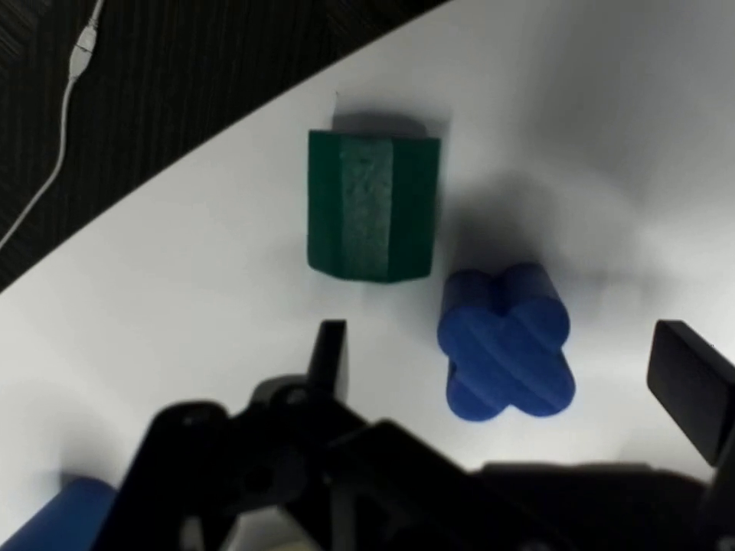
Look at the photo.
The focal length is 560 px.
Find the true width of the blue four-lobed block.

3.6 cm

Checking: how far is the blue four-lobed block from my camera right now?

16.0 cm

